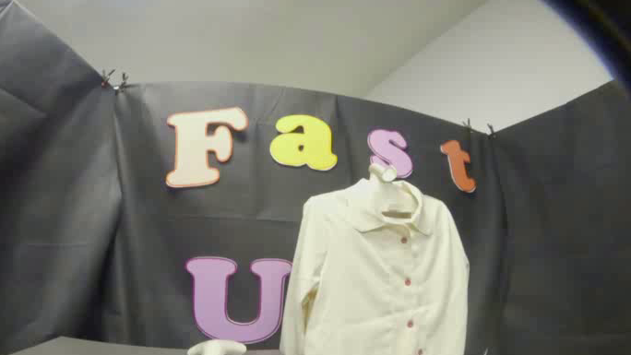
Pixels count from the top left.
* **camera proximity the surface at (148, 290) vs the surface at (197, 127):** the surface at (148, 290)
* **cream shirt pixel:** (382, 291)
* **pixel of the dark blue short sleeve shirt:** no dark blue short sleeve shirt in this image
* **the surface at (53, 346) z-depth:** 332mm
